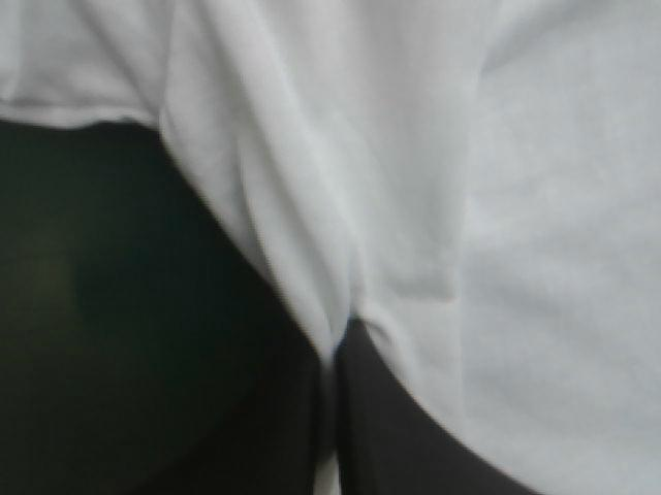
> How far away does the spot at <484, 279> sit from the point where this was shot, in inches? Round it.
approx. 5 in
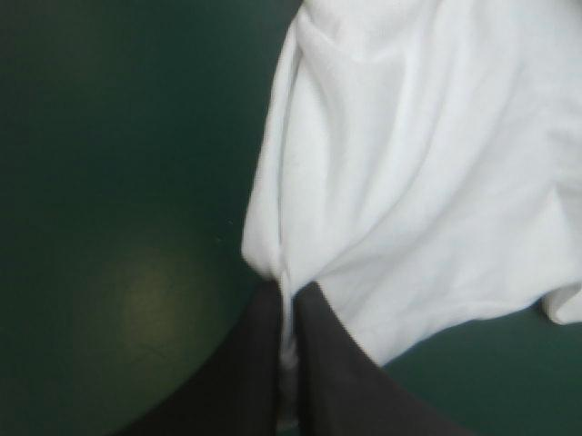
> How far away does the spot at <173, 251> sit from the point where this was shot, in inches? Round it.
approx. 11 in
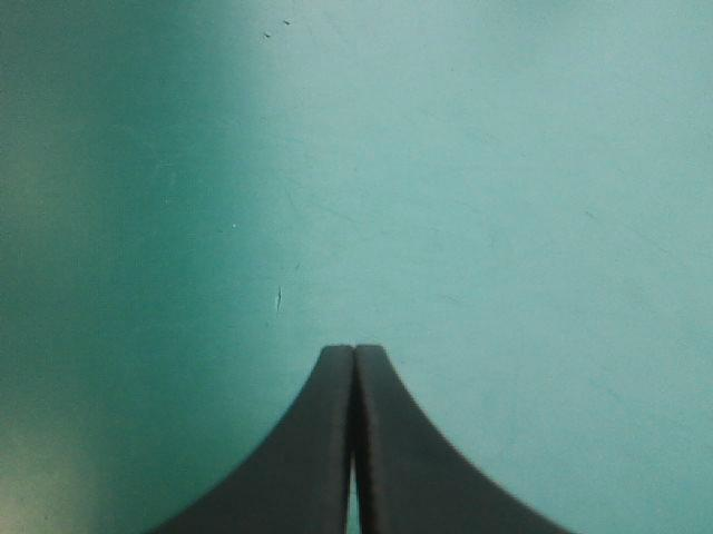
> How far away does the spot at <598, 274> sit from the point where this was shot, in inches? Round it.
approx. 9 in
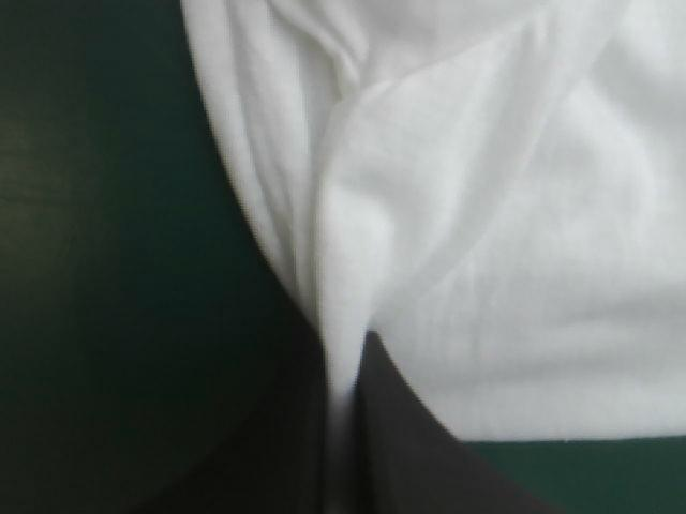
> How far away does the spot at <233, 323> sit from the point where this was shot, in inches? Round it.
approx. 4 in
